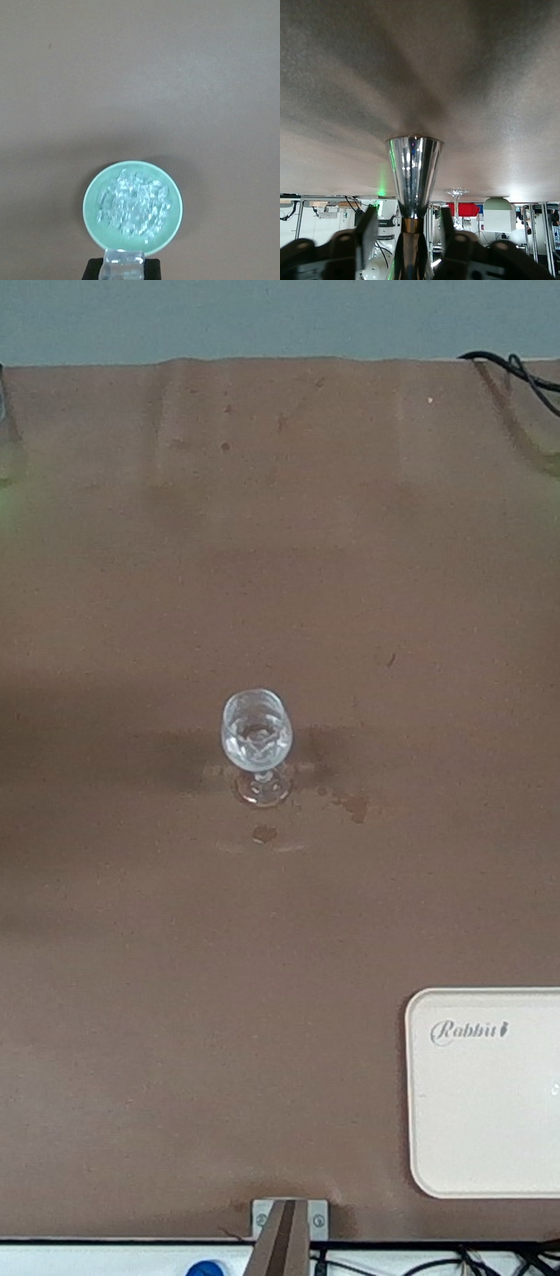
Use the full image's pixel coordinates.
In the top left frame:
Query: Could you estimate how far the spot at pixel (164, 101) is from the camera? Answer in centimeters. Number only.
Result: 46.8
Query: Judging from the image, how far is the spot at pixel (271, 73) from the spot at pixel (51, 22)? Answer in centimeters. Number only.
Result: 32.0
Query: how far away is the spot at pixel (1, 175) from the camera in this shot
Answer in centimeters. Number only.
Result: 47.6
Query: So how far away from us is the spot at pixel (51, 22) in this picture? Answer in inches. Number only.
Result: 18.0
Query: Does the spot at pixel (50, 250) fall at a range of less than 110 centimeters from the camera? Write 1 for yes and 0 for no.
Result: 1
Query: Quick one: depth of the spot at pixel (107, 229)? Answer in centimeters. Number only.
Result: 45.4
